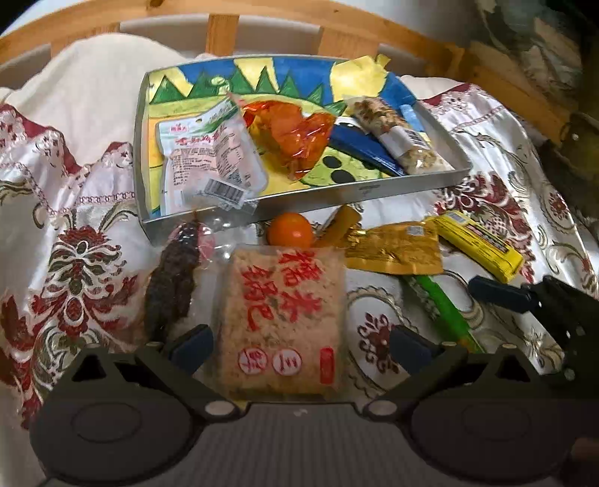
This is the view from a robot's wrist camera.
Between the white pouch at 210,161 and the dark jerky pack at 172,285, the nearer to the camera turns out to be the dark jerky pack.
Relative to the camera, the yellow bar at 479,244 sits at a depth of 217 millimetres.
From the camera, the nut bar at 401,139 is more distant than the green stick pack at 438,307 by 97 millimetres.
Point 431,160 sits 263 millimetres from the camera.
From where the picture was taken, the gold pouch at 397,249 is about 202 millimetres away.
